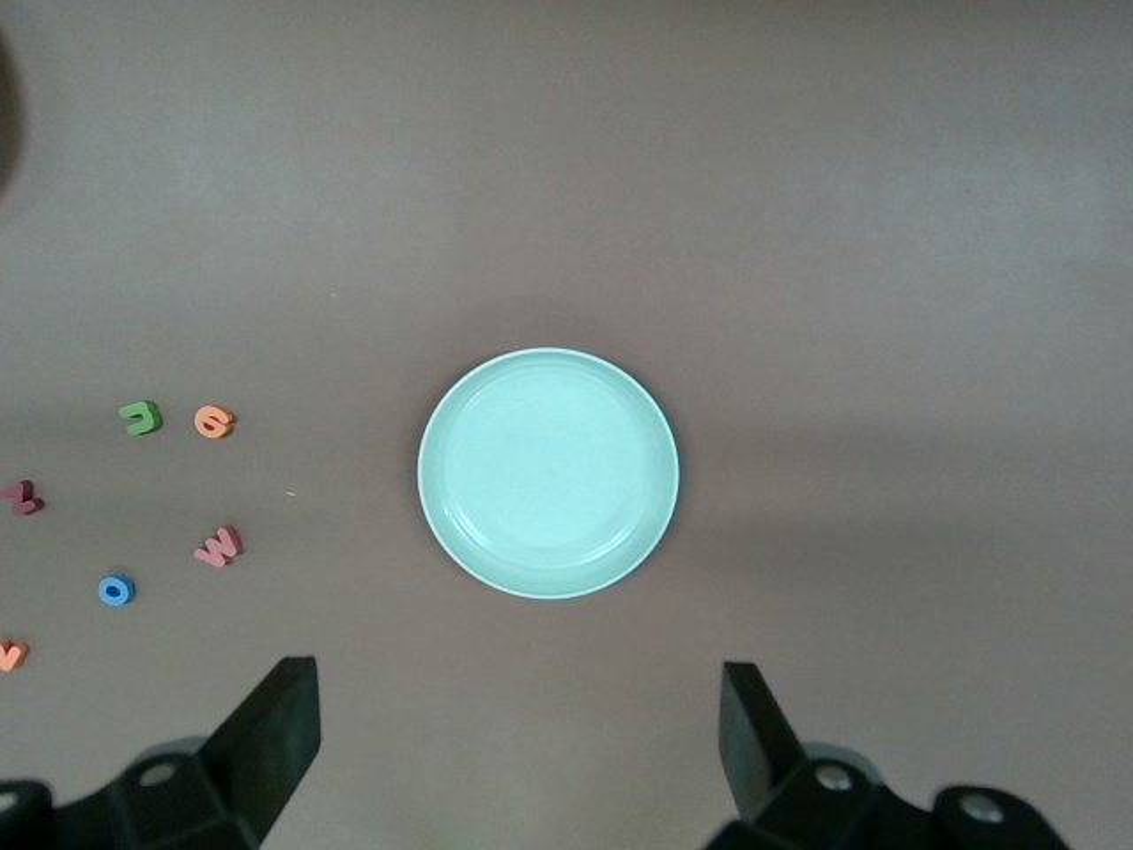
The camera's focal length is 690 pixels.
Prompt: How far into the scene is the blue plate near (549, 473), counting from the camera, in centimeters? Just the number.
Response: 54

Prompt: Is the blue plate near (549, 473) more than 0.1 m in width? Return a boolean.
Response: true

